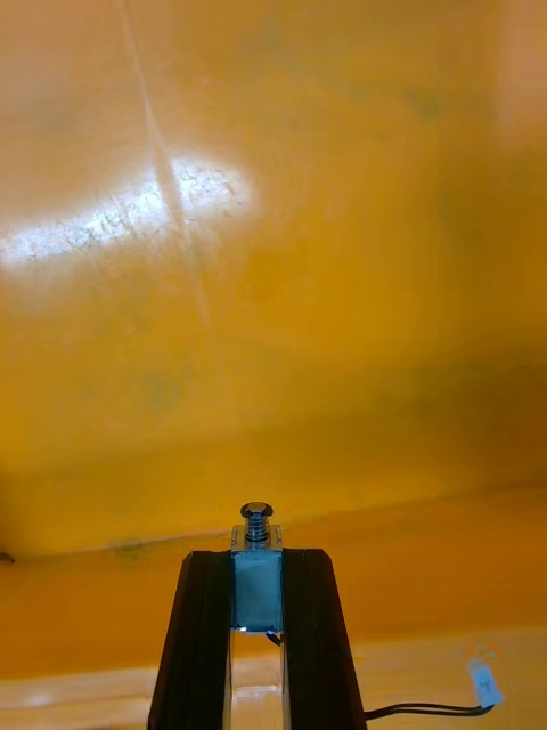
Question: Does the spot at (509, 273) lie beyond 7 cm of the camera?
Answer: yes

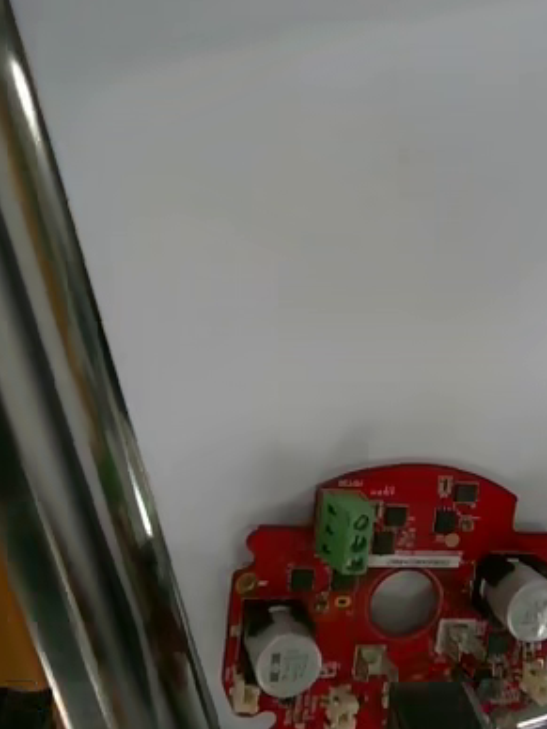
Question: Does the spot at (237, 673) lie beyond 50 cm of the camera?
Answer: no

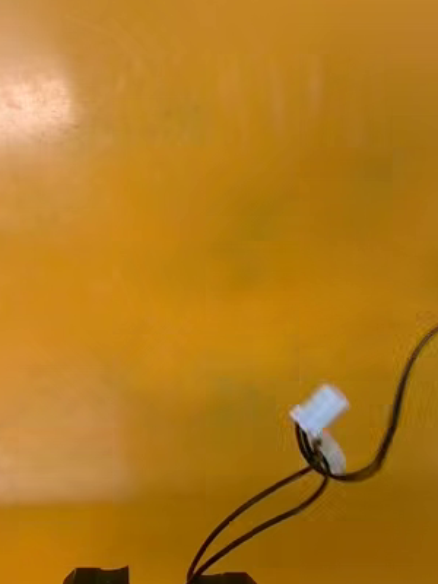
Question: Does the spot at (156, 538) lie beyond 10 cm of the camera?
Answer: yes

